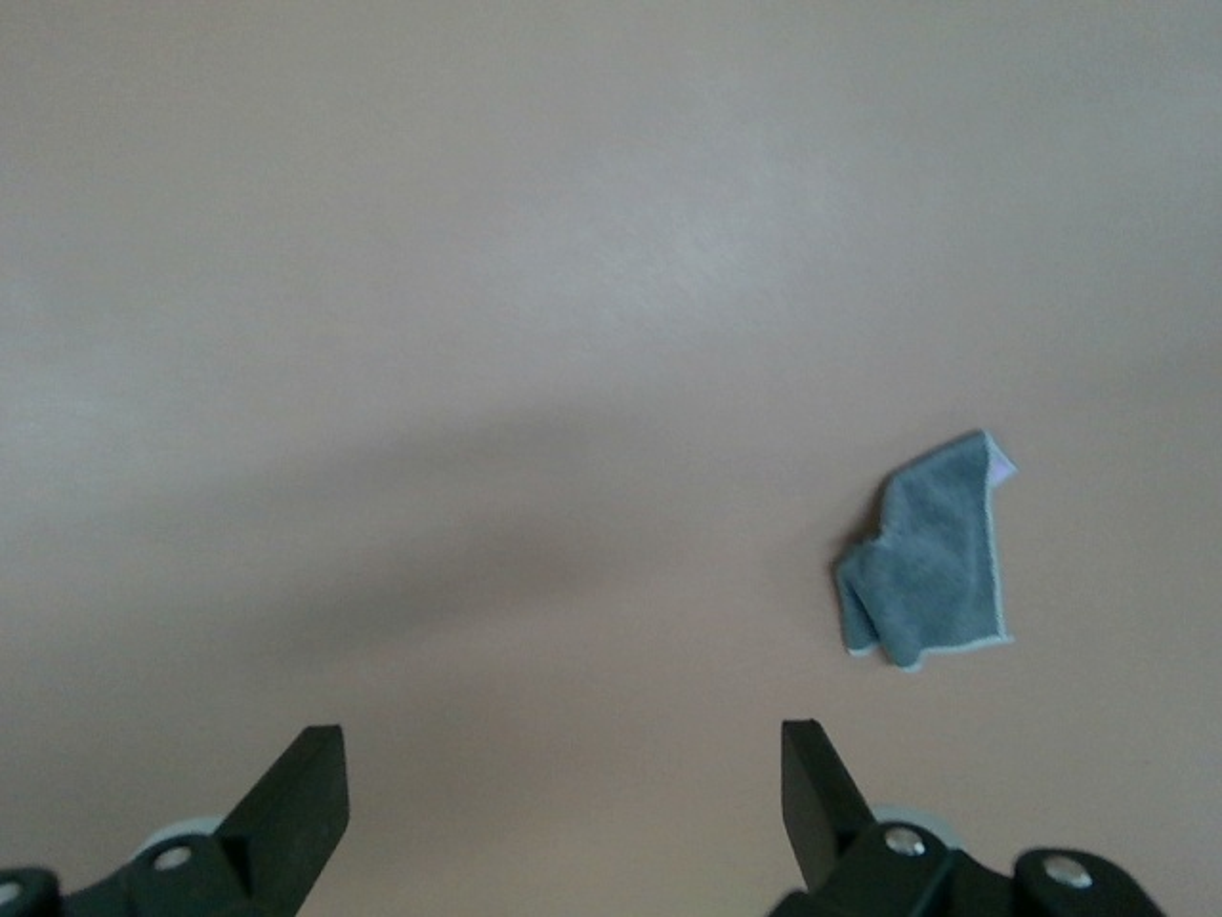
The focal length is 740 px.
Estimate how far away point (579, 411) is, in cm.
56.4
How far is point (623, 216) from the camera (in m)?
0.542
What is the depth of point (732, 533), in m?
0.587
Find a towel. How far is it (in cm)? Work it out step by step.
Position in the image: (919, 587)
Edges: (921, 664), (926, 456)
Span in pixels = sqrt((926 - 921)^2 + (664 - 456)^2) = 208 px
Actual span ≈ 17.3 cm
Depth = focal length * actual span / span in pixels = 740 * 17.3 / 208 = 61.5 cm
